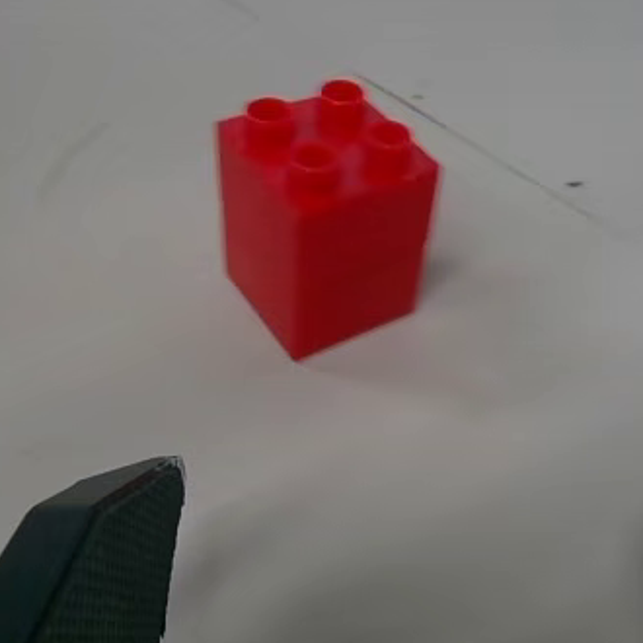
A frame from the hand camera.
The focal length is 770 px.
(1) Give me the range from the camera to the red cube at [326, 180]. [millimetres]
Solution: Roughly 127 millimetres
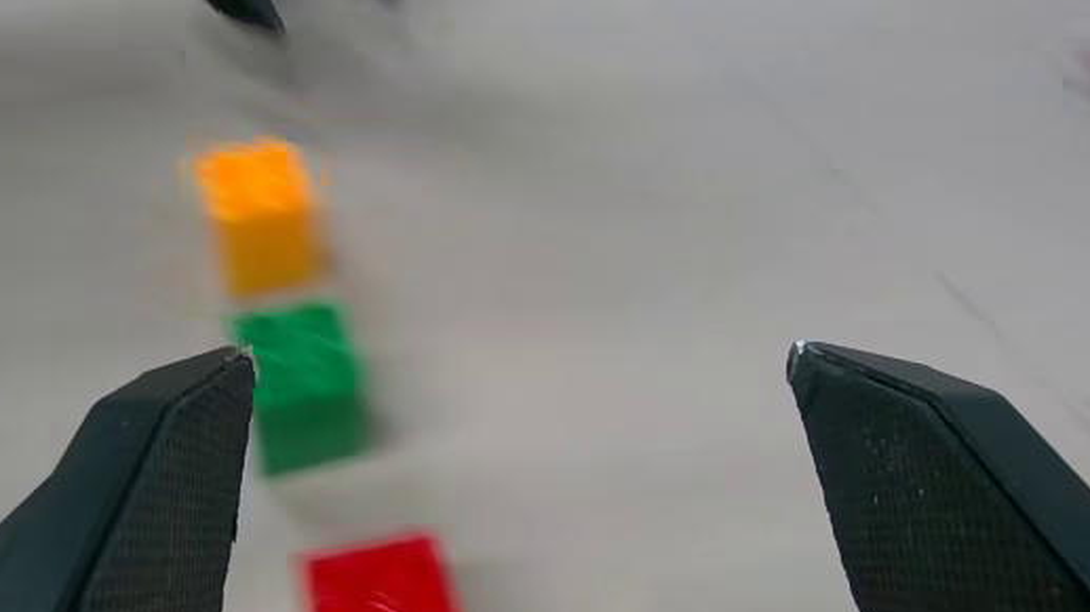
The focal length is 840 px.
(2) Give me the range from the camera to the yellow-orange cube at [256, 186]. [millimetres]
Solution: Roughly 255 millimetres
